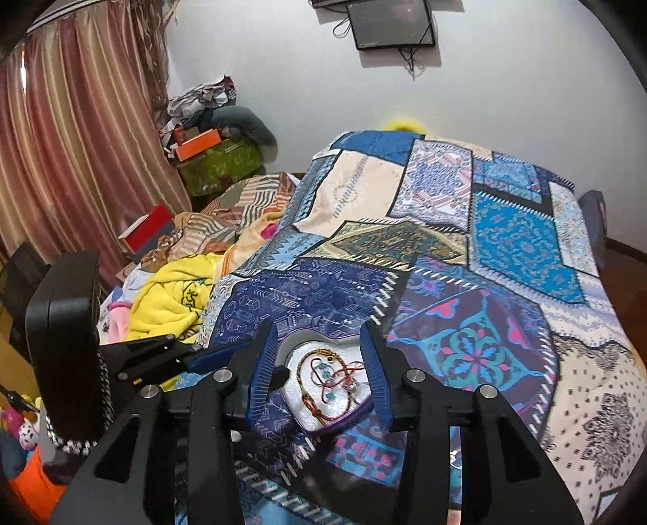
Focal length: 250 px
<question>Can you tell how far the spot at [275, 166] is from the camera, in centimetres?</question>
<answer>172.3 cm.</answer>
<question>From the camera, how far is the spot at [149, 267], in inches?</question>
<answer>28.9 in.</answer>
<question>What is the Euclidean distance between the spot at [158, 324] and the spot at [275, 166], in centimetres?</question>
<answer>156.1 cm.</answer>
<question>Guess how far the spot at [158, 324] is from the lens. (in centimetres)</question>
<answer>41.5 cm.</answer>
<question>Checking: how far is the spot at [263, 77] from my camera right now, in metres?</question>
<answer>1.226 m.</answer>
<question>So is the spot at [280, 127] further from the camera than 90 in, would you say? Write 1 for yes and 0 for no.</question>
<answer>0</answer>
